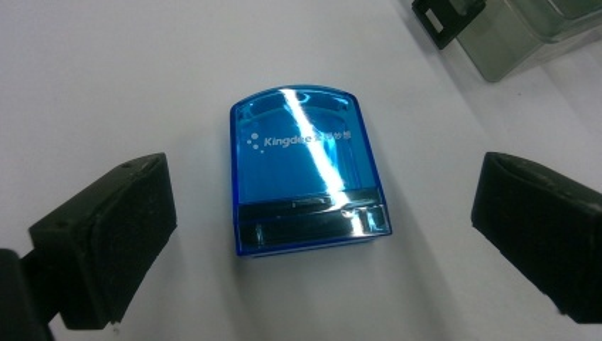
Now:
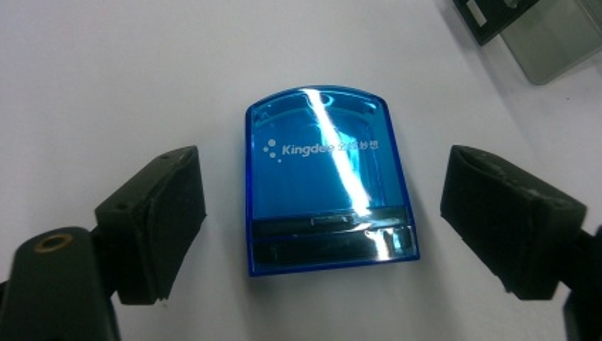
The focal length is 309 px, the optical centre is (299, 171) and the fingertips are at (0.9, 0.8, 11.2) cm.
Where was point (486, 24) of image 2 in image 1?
[443, 31]
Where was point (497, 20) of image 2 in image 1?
[452, 27]
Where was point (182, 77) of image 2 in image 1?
[170, 83]
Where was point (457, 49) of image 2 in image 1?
[420, 52]
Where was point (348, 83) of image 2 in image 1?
[323, 83]
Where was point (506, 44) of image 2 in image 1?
[462, 47]
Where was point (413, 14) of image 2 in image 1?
[380, 24]
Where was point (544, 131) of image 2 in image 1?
[501, 122]
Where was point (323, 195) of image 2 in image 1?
[302, 181]
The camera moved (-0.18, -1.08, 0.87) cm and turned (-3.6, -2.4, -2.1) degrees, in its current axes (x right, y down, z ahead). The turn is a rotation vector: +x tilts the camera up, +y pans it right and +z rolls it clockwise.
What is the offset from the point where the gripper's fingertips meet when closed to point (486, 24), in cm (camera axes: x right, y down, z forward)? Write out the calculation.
Same point in image 1: (443, 31)
Lens distortion: small
Without the rotation = (443, 31) rotated by (3.6, 2.4, 2.1) degrees = (470, 10)
Disparity in x = 470 − 486 = -16 px
Pixels from centre = 470 − 299 = 171 px
Depth = (focal length × move right − pixels from centre × move ahead) / disparity = (309 × (-0.18) − 171 × 0.87) / (-16) = (-55.62 − 148.77) / (-16) = -204.39 / (-16) = 12.8 cm
Right of the camera = (x − centre x) × depth / focal length = (486 − 299) × 12.8 / 309 = 7.7 cm
Down from the camera = (y − centre y) × depth / focal length = (24 − 171) × 12.8 / 309 = -6.1 cm
From the fingertips = (right, down, depth) − fingertips = (7.7, -6.1, 12.8) − (0.9, 0.8, 11.2) = (6.8, -6.9, 1.6) cm
Between the fingers? no
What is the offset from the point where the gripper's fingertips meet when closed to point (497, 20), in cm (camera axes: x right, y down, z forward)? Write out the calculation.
Same point in image 1: (452, 27)
Lens distortion: small
Without the rotation = (452, 27) rotated by (3.6, 2.4, 2.1) degrees = (480, 5)
Disparity in x = 480 − 497 = -17 px
Pixels from centre = 480 − 299 = 181 px
Depth = (focal length × move right − pixels from centre × move ahead) / disparity = (309 × (-0.18) − 181 × 0.87) / (-17) = (-55.62 − 157.47) / (-17) = -213.09 / (-17) = 12.5 cm
Right of the camera = (x − centre x) × depth / focal length = (497 − 299) × 12.5 / 309 = 8.0 cm
Down from the camera = (y − centre y) × depth / focal length = (20 − 171) × 12.5 / 309 = -6.1 cm
From the fingertips = (right, down, depth) − fingertips = (8.0, -6.1, 12.5) − (0.9, 0.8, 11.2) = (7.1, -6.9, 1.3) cm
Between the fingers? no
